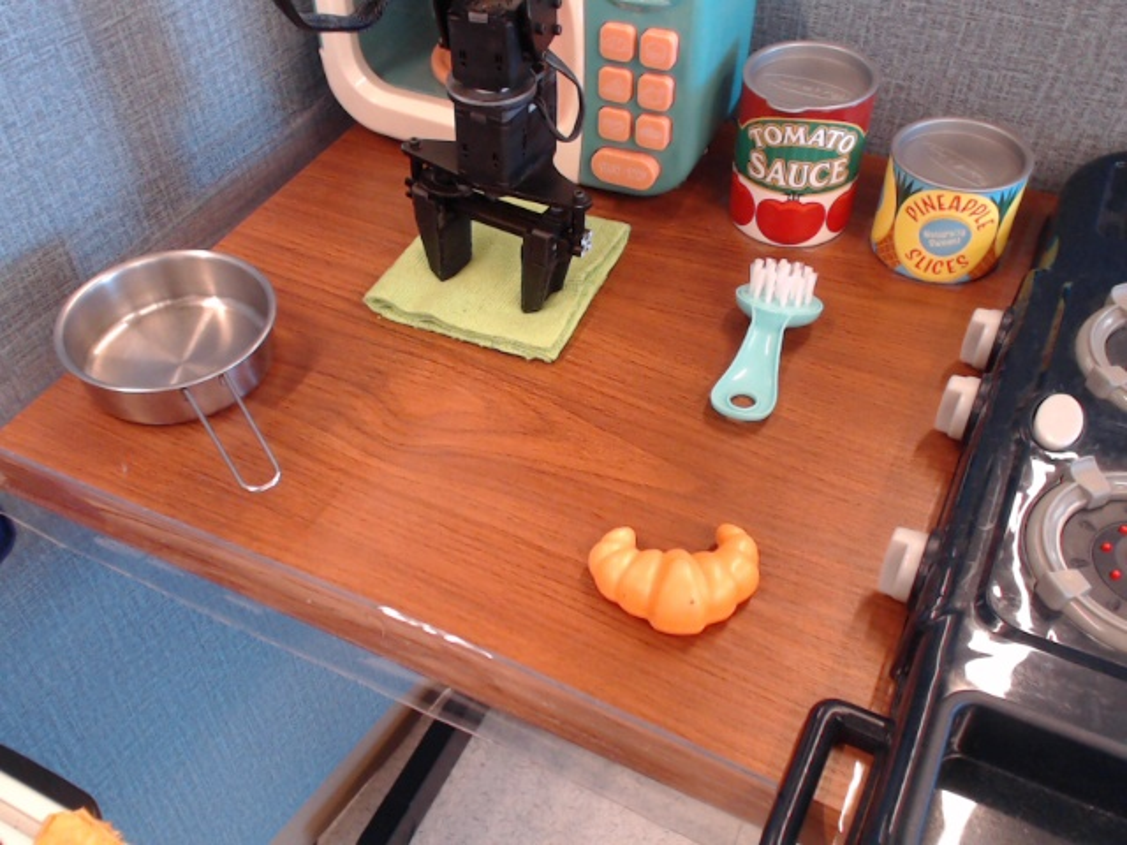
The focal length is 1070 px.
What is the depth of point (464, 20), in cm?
43.8
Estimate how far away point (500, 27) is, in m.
0.44
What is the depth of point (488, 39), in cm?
44.1
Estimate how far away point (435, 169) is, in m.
0.52
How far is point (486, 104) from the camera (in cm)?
45.3
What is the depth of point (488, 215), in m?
0.51
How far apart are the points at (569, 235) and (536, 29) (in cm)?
9.2
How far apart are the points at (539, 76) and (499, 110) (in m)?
0.03
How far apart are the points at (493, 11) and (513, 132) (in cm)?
5.4
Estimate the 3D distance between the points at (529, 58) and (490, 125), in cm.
3.3
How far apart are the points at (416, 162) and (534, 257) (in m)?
0.08
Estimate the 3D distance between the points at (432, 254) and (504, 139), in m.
0.09
